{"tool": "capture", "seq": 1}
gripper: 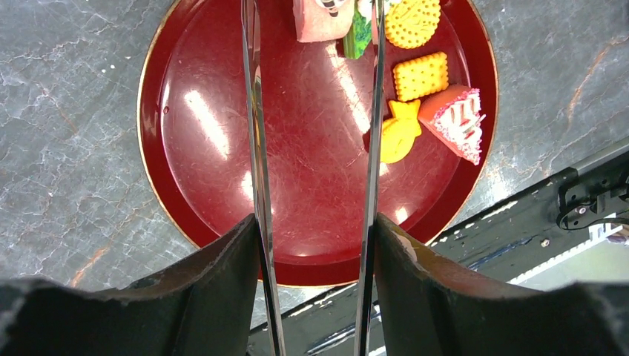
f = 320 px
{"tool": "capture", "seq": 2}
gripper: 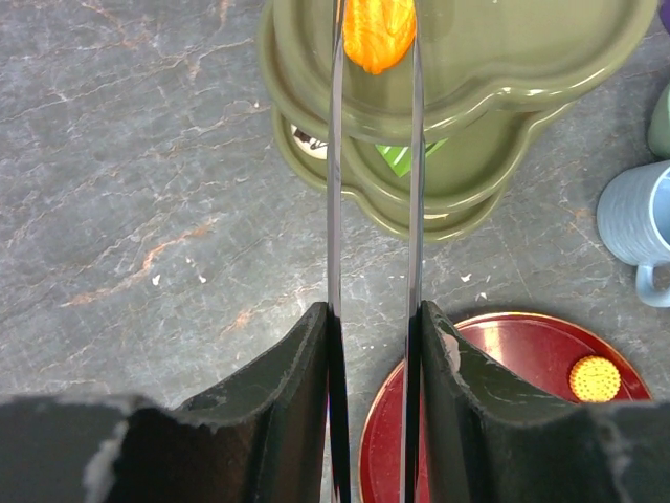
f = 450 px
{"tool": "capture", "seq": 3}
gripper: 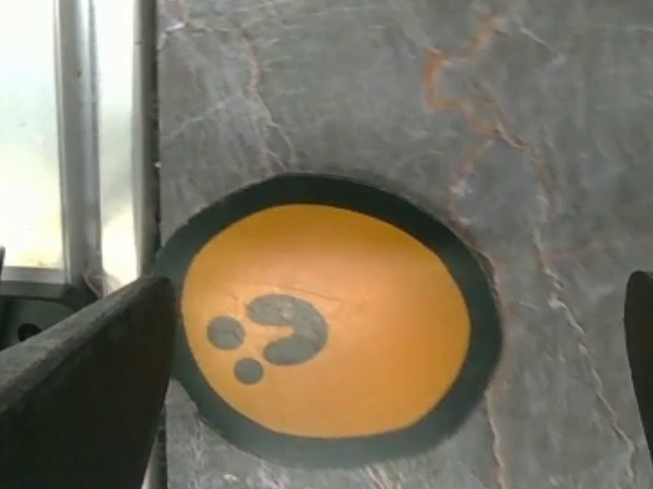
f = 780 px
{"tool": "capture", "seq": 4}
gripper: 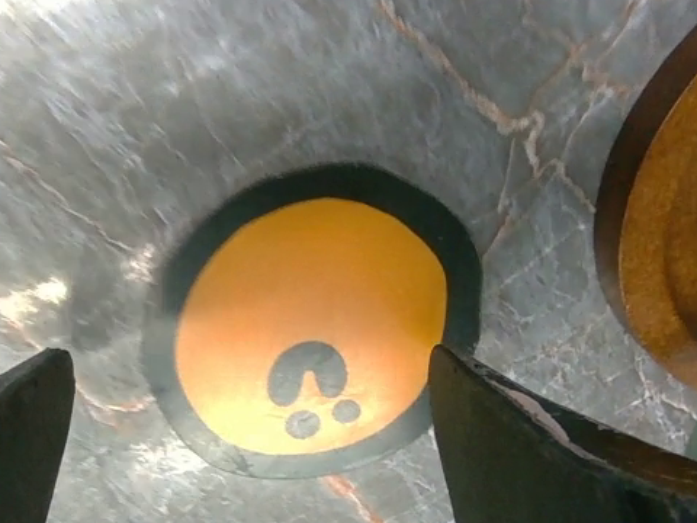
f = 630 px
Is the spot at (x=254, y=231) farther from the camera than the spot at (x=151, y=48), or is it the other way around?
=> The spot at (x=254, y=231), it's more distant.
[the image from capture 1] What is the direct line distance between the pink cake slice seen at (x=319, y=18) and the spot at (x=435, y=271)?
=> Best guess: 183 mm.
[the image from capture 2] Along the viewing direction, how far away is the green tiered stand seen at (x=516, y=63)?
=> About 202 mm from the camera.
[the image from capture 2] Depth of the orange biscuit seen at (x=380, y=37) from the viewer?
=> Approximately 203 mm.
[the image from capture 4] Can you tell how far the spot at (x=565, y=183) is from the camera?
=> The spot at (x=565, y=183) sits about 149 mm away.
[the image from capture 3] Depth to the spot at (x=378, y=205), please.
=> It's 194 mm away.
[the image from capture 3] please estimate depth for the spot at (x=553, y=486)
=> 216 mm from the camera.
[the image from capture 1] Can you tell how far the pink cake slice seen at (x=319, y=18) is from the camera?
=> Close to 208 mm.
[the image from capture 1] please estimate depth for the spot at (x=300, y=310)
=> Around 366 mm.
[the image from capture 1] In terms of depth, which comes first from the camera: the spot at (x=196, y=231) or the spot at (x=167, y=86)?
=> The spot at (x=167, y=86) is nearer.
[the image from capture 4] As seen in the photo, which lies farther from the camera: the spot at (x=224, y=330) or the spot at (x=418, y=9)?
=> The spot at (x=224, y=330) sits farther back.
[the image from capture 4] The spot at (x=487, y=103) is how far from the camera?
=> The depth is 138 mm.
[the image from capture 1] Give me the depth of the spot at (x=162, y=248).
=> I'd say 303 mm.
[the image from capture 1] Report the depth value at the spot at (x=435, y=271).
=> The camera is 81 mm from the spot at (x=435, y=271).
